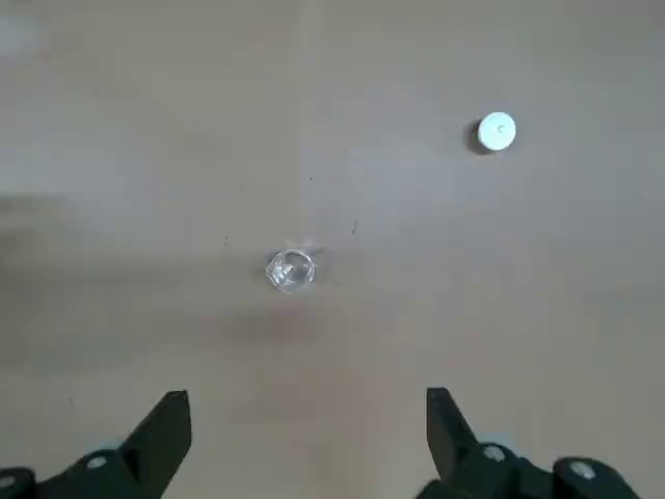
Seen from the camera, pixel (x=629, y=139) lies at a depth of fifty-nine centimetres.
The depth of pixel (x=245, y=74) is fifty-nine centimetres.
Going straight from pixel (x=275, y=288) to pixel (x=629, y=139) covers fifty-seven centimetres.
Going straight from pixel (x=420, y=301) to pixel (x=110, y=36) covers sixty centimetres.
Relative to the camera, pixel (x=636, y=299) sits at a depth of sixty-two centimetres.
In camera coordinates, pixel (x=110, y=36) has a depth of fifty-eight centimetres.
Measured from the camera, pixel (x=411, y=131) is fifty-nine centimetres away.
